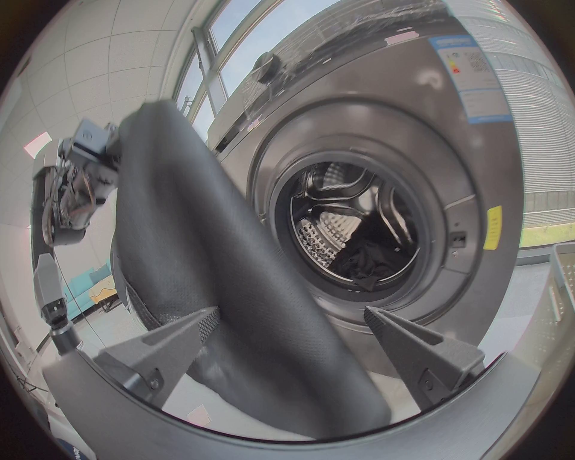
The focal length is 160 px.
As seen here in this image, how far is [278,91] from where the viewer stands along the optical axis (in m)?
0.19

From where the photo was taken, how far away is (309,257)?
1.362 feet

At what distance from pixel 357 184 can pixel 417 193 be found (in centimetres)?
32.6

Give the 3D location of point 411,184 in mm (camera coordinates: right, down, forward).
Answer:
(148, -54, 152)

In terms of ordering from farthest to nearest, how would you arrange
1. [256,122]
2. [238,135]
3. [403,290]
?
[238,135] → [256,122] → [403,290]

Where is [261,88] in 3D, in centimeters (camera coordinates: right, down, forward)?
(-4.4, -23.6, 20.3)

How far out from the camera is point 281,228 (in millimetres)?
359

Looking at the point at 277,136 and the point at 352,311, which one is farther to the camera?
the point at 352,311

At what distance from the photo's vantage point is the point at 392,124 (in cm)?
13.5

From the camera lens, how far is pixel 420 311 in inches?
7.66

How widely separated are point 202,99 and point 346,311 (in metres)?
2.27

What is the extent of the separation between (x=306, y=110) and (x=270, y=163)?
0.12m

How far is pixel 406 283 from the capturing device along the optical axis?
0.20 m

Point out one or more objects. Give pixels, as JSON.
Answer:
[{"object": "drum", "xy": [347, 234]}]

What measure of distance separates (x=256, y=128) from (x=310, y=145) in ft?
0.39

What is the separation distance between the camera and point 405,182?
15.6cm

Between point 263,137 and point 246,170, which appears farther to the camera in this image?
point 246,170

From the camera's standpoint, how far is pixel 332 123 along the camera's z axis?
0.18 meters
